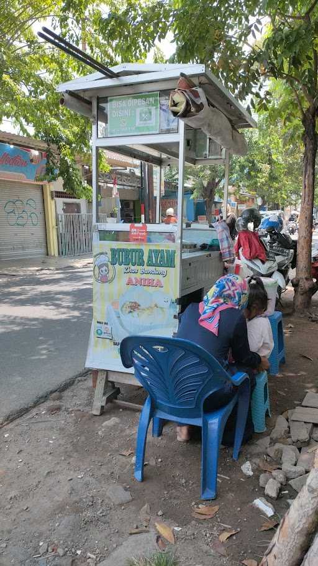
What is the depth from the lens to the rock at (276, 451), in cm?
289.5
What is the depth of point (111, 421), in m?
3.451
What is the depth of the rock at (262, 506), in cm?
242.8
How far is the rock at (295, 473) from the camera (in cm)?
264.3
